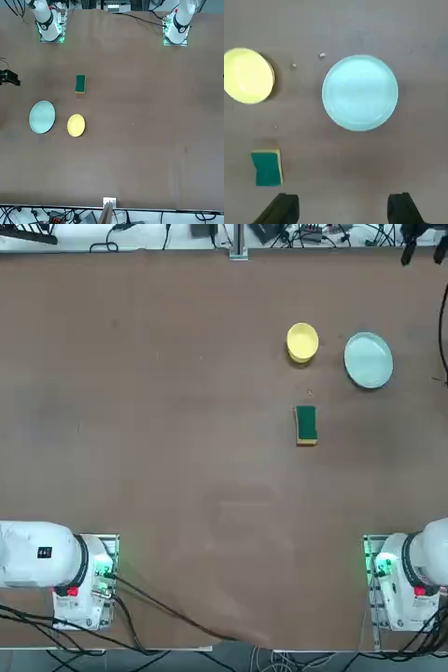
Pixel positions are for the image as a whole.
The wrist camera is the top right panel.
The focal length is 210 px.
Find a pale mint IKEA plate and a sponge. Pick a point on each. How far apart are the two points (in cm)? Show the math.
Pale mint IKEA plate: pixel (360, 92), depth ~ 51.8 cm
Sponge: pixel (266, 167), depth ~ 56.1 cm
Gap across the image ~ 31.7 cm
Depth gap = 56.1 - 51.8 = 4.3 cm
Distance = sqrt(gap across the image**2 + depth gap**2) = sqrt(31.7**2 + 4.3**2) = 32.0 cm
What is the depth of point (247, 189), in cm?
61.6
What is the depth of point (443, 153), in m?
0.59
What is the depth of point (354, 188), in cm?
62.2
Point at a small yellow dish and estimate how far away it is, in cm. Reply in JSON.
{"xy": [245, 75], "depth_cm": 49.4}
